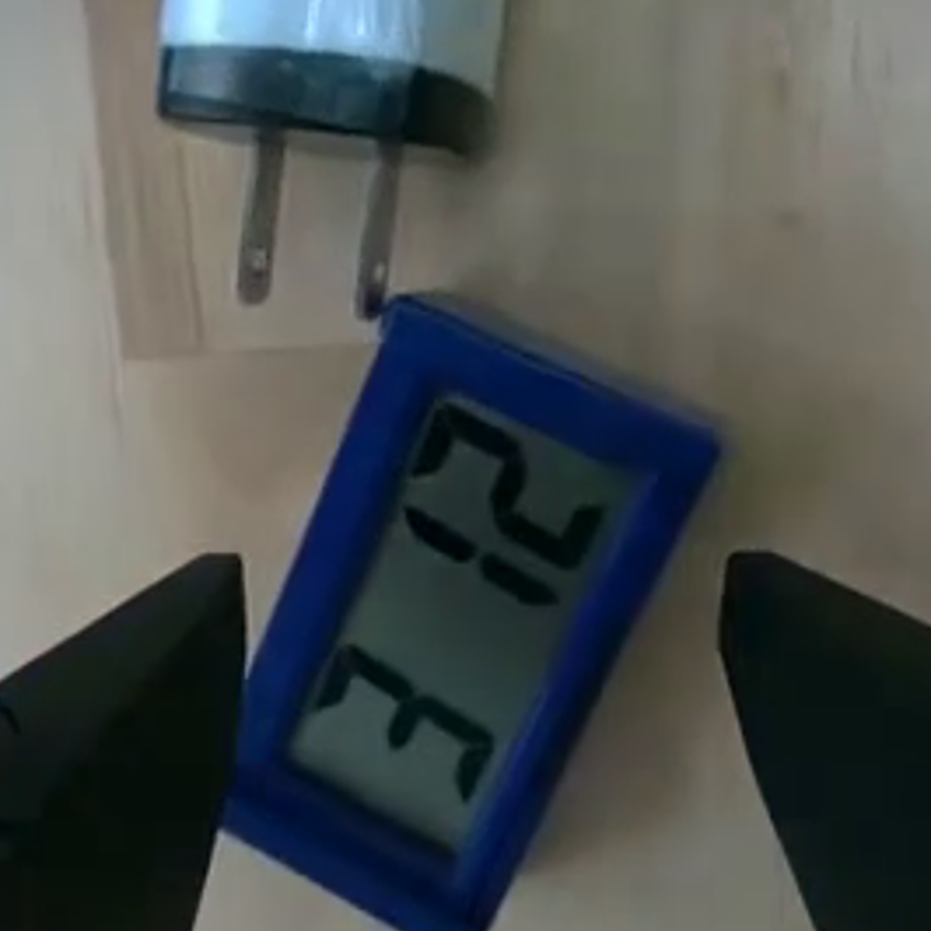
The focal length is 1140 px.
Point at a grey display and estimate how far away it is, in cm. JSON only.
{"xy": [512, 505], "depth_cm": 10.6}
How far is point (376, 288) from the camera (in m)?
0.124
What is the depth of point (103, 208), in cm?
13.5
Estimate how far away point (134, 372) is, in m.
0.136
